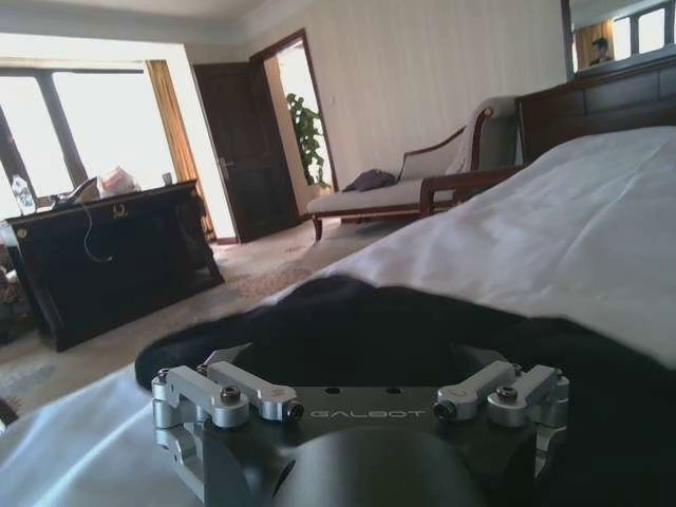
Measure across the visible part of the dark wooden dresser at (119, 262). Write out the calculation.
Physical size ≈ 79.6 cm
Opposite edges: (94, 202), (142, 315)
Size in the image = √((142 - 94)² + (315 - 202)²) = 123 px
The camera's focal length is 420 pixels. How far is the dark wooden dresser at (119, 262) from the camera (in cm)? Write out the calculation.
Depth = focal length · physical size / size in the image = 420 · 79.6 / 123 = 271.8 cm
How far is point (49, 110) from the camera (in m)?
3.977
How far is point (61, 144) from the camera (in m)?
4.041
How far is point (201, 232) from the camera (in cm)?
319.8
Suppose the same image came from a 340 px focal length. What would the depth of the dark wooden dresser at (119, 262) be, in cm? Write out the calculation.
Depth = focal length · physical size / size in the image = 340 · 79.6 / 123 = 220.0 cm
